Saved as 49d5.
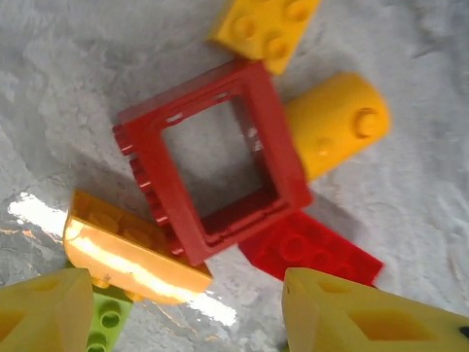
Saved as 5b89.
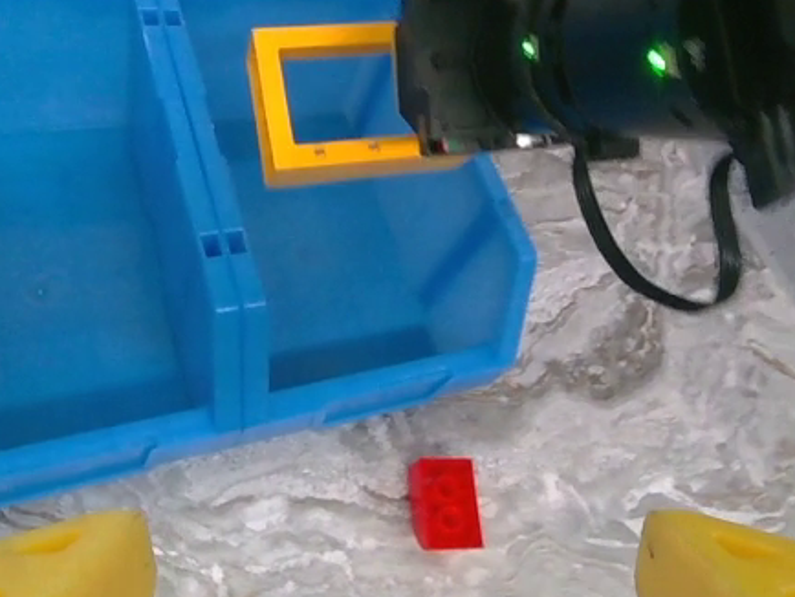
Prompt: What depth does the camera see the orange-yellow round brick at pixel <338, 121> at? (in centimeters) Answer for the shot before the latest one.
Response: Roughly 15.6 cm from the viewpoint.

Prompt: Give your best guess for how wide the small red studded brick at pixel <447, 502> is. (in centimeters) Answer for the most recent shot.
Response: I'd say 3.7 cm.

